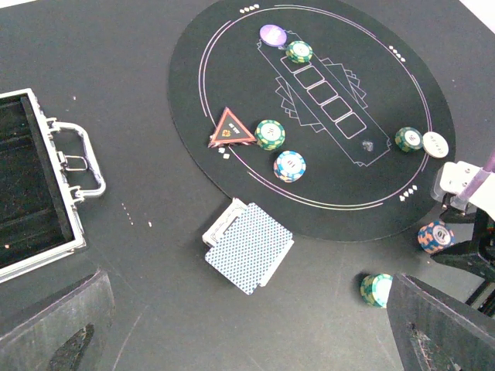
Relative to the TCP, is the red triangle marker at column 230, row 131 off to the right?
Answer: No
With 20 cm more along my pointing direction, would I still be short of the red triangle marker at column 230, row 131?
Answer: Yes
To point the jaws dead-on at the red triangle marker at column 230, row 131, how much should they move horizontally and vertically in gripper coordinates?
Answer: Left: 3.0 cm, then down: 4.0 cm
